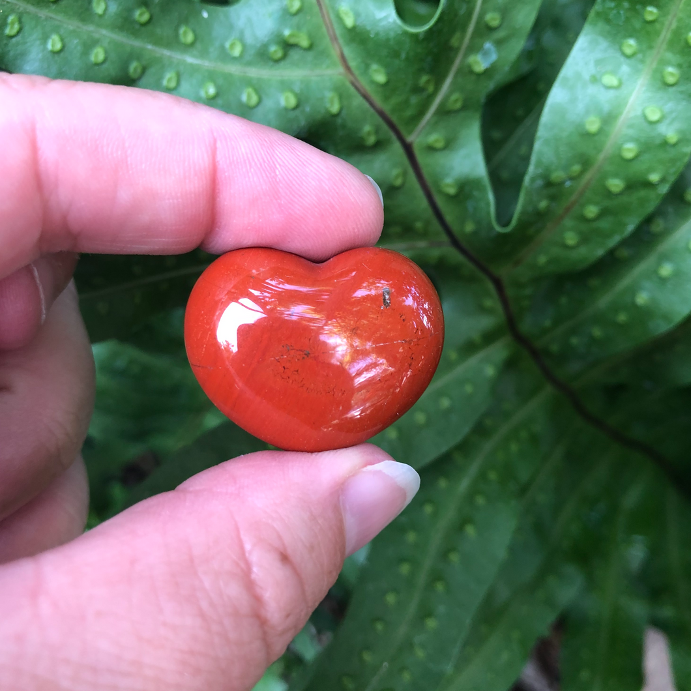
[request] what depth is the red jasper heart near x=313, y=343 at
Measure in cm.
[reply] 9.7 centimeters.
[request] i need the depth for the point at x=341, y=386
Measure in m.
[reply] 0.097 meters.
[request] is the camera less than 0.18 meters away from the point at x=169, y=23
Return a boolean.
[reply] True
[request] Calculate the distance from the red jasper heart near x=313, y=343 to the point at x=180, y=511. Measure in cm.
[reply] 2.5 centimeters.
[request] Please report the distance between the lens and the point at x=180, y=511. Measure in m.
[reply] 0.098 meters.
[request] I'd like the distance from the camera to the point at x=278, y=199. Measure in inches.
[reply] 4.5 inches.
